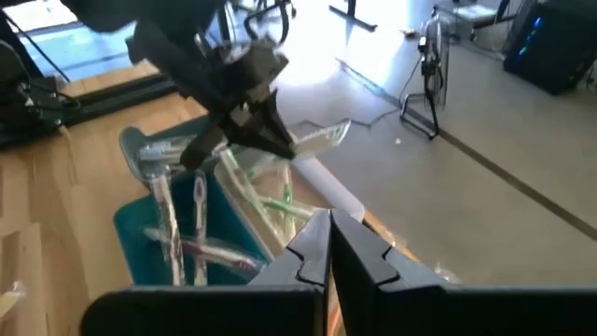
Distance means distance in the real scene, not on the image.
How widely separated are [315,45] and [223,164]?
8.498ft

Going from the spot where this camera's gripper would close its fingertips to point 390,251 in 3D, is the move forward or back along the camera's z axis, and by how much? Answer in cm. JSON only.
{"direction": "back", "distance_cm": 3.7}

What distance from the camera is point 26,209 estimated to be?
44.3 cm

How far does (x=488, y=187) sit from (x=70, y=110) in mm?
1760

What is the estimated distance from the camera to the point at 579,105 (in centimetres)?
208.5

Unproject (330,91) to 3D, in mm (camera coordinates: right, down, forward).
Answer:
(193, -557, 2212)

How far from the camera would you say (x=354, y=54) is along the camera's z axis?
8.556 feet

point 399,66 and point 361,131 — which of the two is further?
point 399,66

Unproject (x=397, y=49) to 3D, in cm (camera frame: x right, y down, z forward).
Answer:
(83.1, -104.8, 267.1)

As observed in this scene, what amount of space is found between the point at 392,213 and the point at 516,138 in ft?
3.414

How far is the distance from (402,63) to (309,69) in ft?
2.564

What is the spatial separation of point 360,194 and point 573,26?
188.7 centimetres

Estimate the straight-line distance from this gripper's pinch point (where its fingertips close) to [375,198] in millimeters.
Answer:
1477

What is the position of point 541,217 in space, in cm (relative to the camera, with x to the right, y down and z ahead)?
(115.2, 23.8, 145.1)

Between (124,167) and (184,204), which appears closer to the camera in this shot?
(184,204)

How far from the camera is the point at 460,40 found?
281.0 centimetres

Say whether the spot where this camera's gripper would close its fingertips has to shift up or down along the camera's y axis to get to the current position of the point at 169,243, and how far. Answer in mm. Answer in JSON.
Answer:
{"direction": "down", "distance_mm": 69}

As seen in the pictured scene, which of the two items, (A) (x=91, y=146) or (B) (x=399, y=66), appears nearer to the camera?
(A) (x=91, y=146)

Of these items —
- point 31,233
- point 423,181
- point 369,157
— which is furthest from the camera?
point 369,157

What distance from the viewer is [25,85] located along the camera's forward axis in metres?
0.555

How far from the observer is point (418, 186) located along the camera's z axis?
1592 millimetres

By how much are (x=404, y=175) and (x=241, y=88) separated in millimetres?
1468

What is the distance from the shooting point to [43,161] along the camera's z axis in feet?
1.678

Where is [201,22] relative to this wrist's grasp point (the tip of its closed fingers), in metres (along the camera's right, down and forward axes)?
(-0.106, -0.154, 0.171)

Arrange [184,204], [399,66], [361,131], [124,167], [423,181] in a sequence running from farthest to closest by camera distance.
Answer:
[399,66] > [361,131] > [423,181] > [124,167] > [184,204]

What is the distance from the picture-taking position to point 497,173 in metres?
1.654

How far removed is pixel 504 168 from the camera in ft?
5.499
